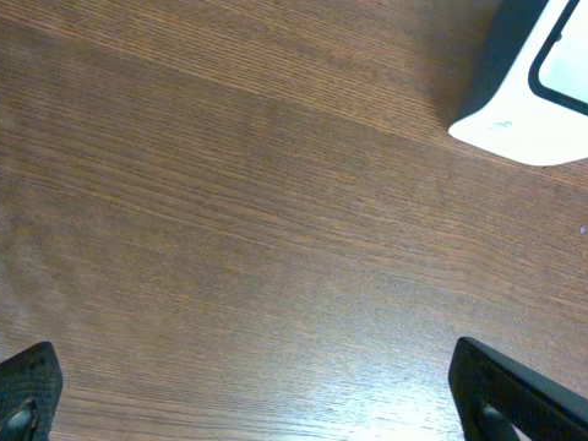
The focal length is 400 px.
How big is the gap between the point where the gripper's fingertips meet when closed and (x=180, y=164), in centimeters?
21.5

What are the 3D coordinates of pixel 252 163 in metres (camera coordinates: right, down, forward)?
(-0.031, -0.042, 0.293)

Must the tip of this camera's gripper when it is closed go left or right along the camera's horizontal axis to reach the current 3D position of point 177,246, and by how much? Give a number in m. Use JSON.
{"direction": "left", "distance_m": 0.077}

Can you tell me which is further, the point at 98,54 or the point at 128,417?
the point at 128,417

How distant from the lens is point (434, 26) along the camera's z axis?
30.9 cm

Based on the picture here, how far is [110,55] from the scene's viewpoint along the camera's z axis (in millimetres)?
266

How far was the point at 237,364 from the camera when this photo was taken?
30.5cm

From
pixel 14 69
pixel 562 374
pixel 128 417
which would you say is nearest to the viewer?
pixel 14 69

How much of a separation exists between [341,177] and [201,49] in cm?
13.8

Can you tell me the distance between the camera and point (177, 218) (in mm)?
286

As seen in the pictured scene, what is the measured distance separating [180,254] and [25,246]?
0.110 m

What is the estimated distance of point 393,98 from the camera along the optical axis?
12.15 inches

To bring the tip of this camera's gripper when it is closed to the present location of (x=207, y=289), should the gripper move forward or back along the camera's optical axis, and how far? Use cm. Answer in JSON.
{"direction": "forward", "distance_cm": 20.0}

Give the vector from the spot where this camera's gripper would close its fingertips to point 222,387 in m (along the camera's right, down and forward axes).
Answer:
(-0.046, 0.096, 0.210)

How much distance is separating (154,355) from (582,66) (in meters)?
0.342

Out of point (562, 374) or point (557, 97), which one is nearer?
point (557, 97)

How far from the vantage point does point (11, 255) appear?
0.265 m

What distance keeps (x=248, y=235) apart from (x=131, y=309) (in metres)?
0.102

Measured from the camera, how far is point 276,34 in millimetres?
287

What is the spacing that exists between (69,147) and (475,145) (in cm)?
30.6

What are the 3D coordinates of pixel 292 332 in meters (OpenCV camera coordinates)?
(-0.002, 0.087, 0.311)

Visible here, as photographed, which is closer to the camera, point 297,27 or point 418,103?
point 297,27

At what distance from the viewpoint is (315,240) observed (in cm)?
30.8

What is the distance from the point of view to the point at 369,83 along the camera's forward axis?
0.304 metres

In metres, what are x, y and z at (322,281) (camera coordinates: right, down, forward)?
(0.022, 0.047, 0.312)

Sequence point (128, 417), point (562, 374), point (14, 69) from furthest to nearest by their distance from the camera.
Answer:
point (562, 374) > point (128, 417) > point (14, 69)

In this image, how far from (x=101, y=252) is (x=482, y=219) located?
29.6cm
